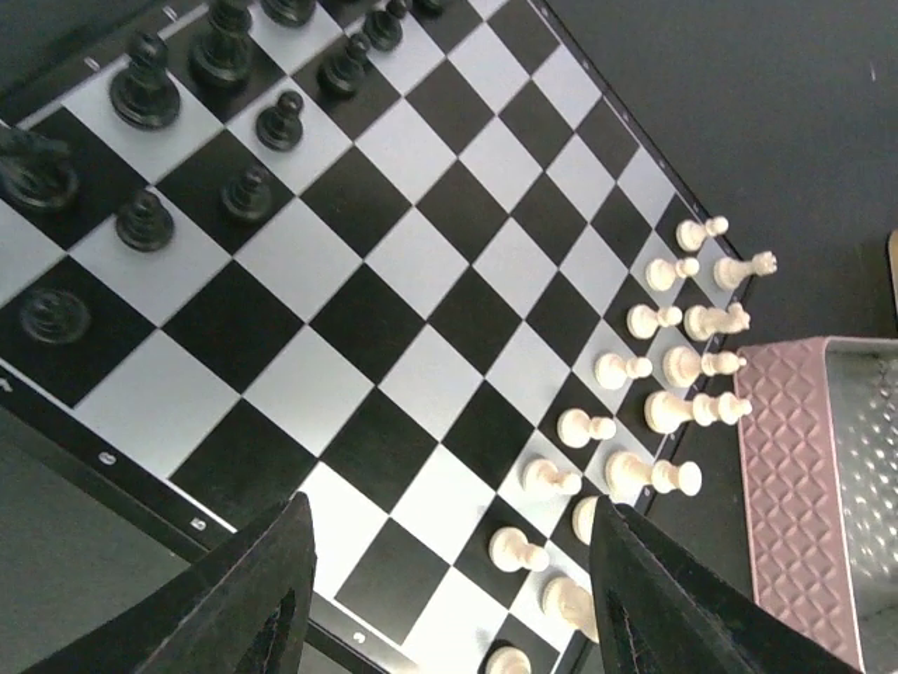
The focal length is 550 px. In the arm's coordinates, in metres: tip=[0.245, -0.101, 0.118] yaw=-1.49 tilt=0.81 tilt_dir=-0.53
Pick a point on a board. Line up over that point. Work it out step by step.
Board: at (372, 350)
Where the gripper would land: (302, 489)
Gap right in the image: about 0.022 m
Gap up in the image: about 0.047 m
Image right, in the arm's axes = (cos(yaw), sin(yaw)) = (cos(-1.49), sin(-1.49)) = (0.081, -0.997)
Image up, in the arm's axes = (-sin(yaw), cos(yaw)) = (0.997, 0.081)
Move = gap right * image right + gap up * image up = 0.022 * (0.081, -0.997) + 0.047 * (0.997, 0.081) = (0.049, -0.018) m
Goal = tip + move = (0.245, -0.101) + (0.049, -0.018) = (0.294, -0.119) m
Distance to move = sqrt(0.049^2 + (-0.018)^2) = 0.052 m
Lined up to begin with (within 0.02 m)? 0.052 >= 0.02, so no
